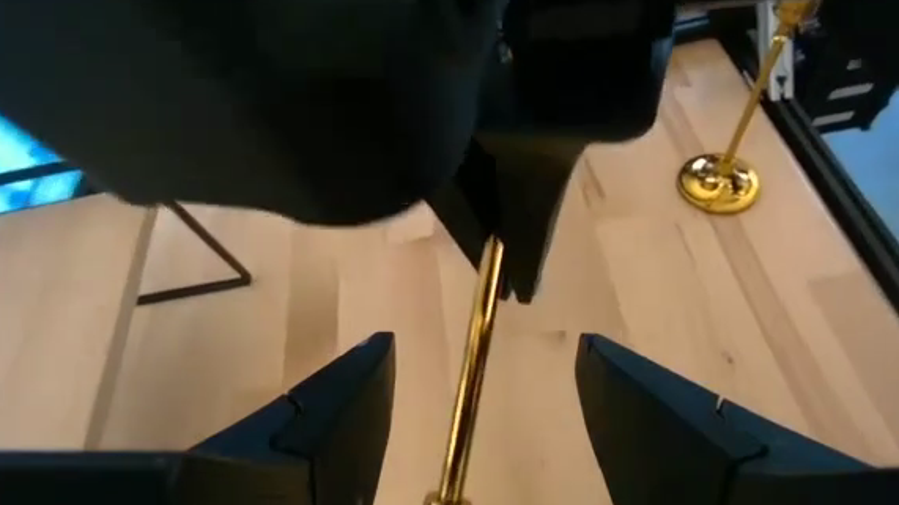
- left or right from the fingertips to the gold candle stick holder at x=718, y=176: right
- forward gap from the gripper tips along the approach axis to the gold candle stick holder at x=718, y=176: 345 millimetres
